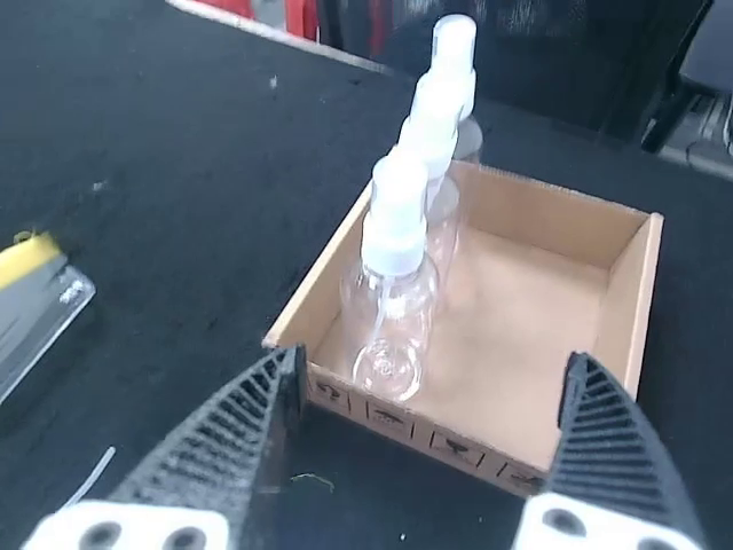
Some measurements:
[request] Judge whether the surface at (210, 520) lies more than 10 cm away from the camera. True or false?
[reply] False
